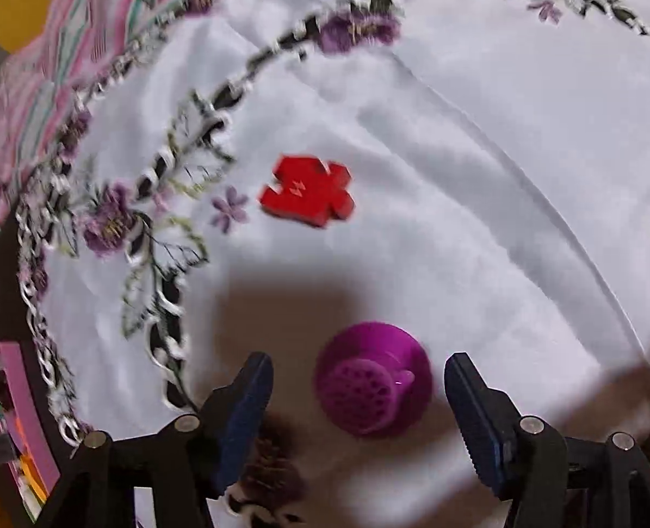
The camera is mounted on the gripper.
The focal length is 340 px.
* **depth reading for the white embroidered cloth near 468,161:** 6.2 in
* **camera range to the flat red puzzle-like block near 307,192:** 6.6 in
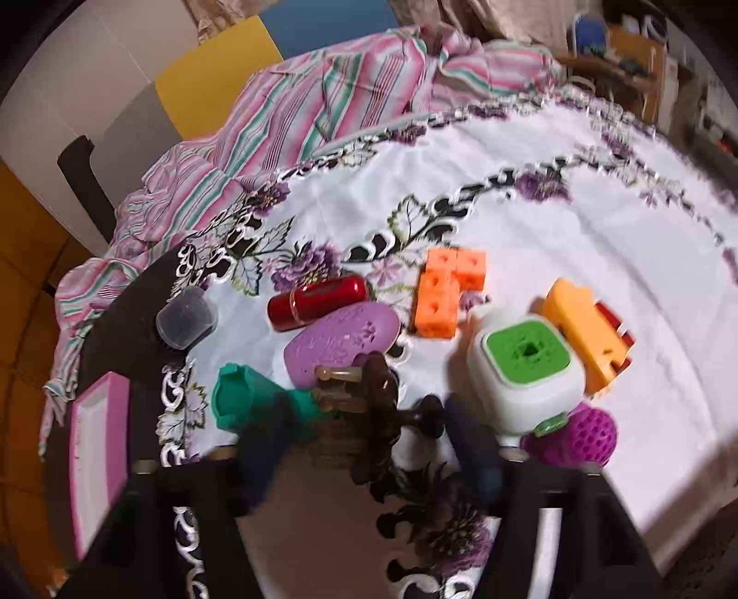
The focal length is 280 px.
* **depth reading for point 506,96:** 12.8 in
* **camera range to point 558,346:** 4.2 in
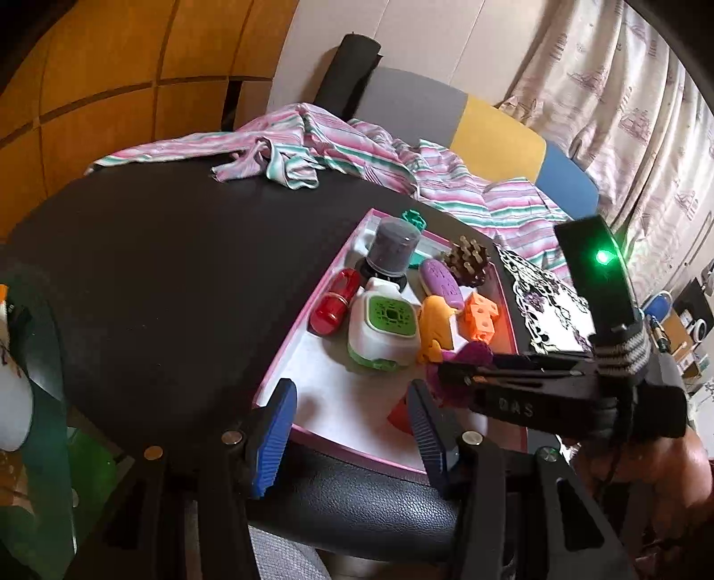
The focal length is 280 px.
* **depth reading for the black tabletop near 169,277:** 8.5 in
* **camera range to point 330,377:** 7.6 in
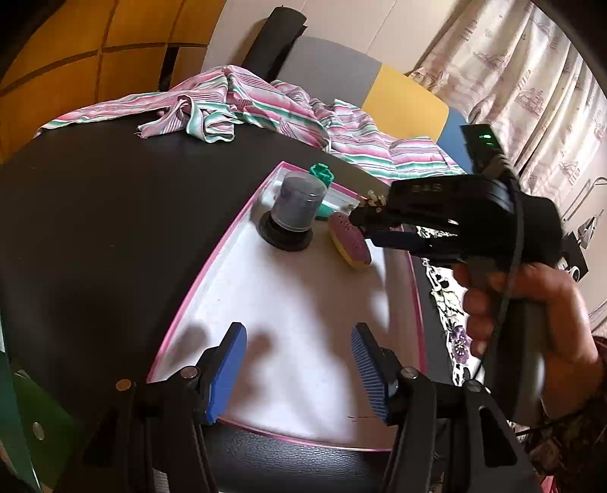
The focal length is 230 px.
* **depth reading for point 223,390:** 3.1 in
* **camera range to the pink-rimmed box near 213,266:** 6.6 in
